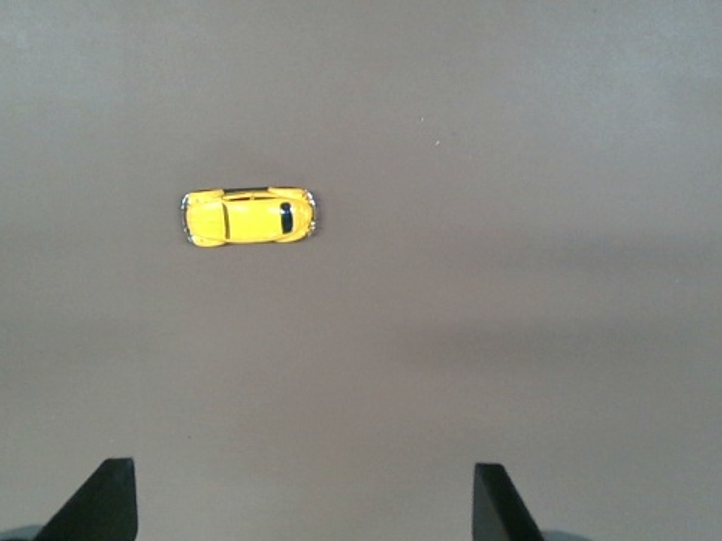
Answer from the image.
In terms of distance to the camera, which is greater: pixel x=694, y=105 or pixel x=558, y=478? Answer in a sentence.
Depth comparison of pixel x=694, y=105 and pixel x=558, y=478: the farther is pixel x=558, y=478.
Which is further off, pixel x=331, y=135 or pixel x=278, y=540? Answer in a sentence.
Comparing pixel x=278, y=540 and pixel x=331, y=135, the more distant object is pixel x=278, y=540.
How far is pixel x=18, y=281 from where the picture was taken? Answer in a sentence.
Pixel x=18, y=281 lies at roughly 50.1 cm from the camera.
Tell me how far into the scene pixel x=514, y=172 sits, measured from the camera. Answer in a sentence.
From the viewpoint of this photo, pixel x=514, y=172 is 50.0 cm away.
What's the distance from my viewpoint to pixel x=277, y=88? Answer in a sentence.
Measured from the camera, pixel x=277, y=88 is 47.2 cm away.
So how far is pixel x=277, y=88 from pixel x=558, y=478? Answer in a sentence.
Measured point to point, pixel x=277, y=88 and pixel x=558, y=478 are 45.7 cm apart.
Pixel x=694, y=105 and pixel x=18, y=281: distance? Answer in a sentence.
Measured in 3D, the distance from pixel x=694, y=105 to pixel x=18, y=281 is 60.5 cm.
